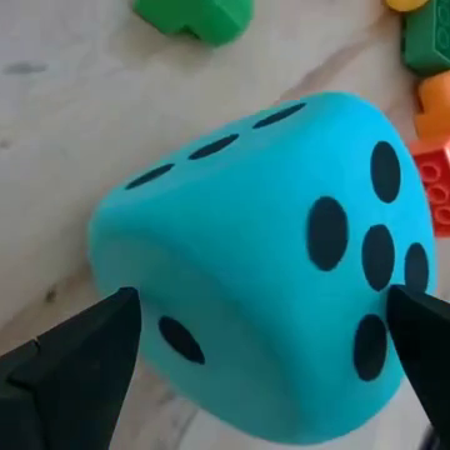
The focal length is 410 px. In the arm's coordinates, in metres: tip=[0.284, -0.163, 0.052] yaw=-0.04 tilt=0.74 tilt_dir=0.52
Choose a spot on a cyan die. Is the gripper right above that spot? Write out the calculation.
Cyan die: at (258, 264)
Spot straight below the gripper: (260, 299)
Gap right in the picture ~ -0.018 m
Gap up in the picture ~ 0.011 m
Picture right, in the arm's axes = (cos(yaw), sin(yaw)) = (cos(-0.04), sin(-0.04)) = (0.999, -0.040)
Picture up, in the arm's axes = (-sin(yaw), cos(yaw)) = (0.040, 0.999)
Move = gap right * picture right + gap up * picture up = -0.018 * (0.999, -0.040) + 0.011 * (0.040, 0.999) = (-0.018, 0.012) m
Goal = tip + move = (0.284, -0.163) + (-0.018, 0.012) = (0.266, -0.151) m
Distance to move = sqrt((-0.018)**2 + 0.012**2) = 0.022 m
Lined up (within 0.02 m)? 0.022 >= 0.02, so no
